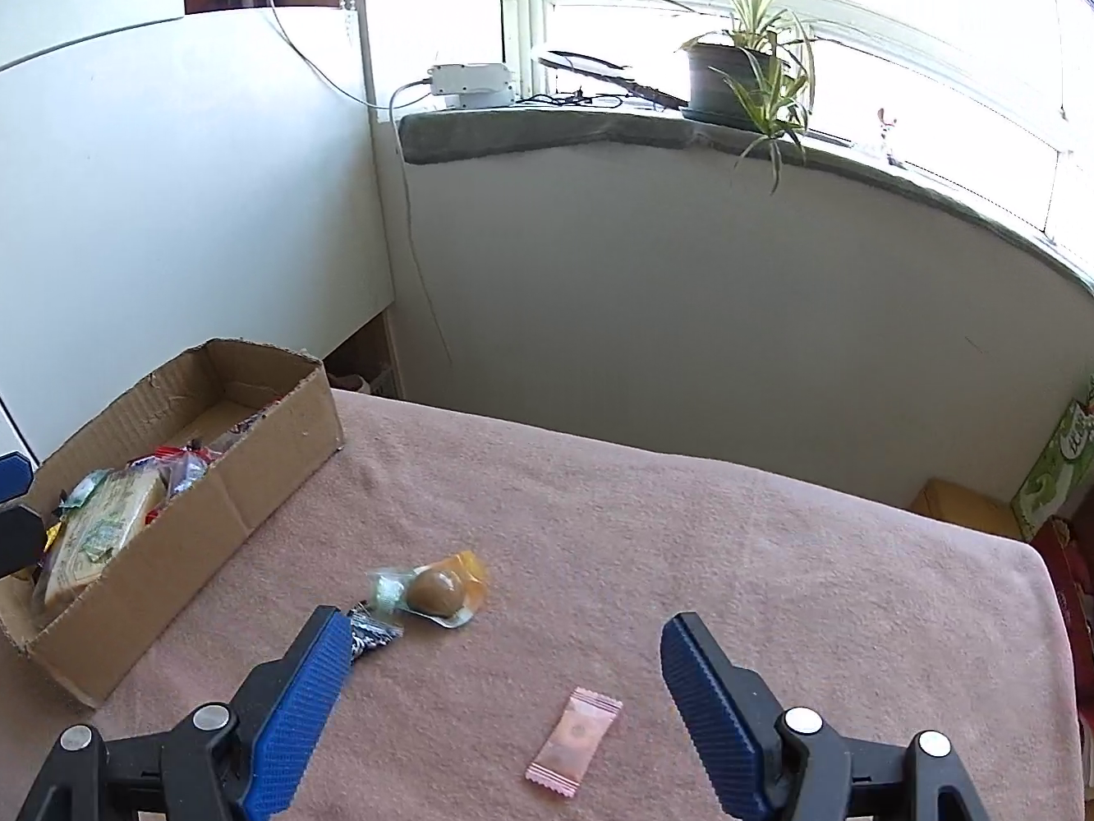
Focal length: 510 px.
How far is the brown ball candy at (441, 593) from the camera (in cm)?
25.5
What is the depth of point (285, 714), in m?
0.077
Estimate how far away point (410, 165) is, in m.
0.633
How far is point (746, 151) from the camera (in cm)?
47.2
